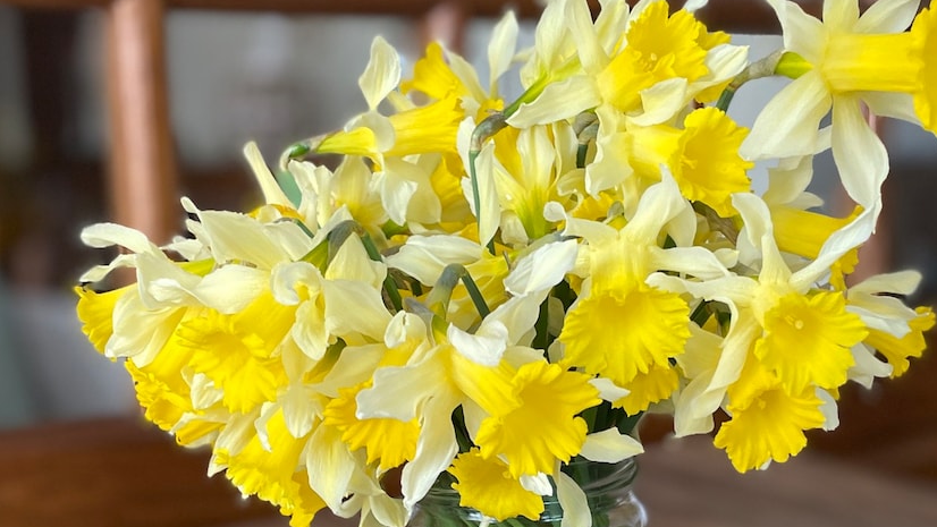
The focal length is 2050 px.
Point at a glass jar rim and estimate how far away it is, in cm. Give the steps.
Position in the image: (579, 470)
Edge pixels: (422, 501), (634, 476)
Apparent span = √((634 − 422)² + (501 − 476)²) = 213 px
True span ≈ 7.0 cm
Depth = focal length × true span ÷ apparent span = 2050 × 7.0 ÷ 213 = 67.4 cm
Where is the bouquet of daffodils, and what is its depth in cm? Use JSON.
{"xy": [543, 345], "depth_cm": 64.8}
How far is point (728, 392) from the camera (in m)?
0.633
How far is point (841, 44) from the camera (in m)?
0.623
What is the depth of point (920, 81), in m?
0.614
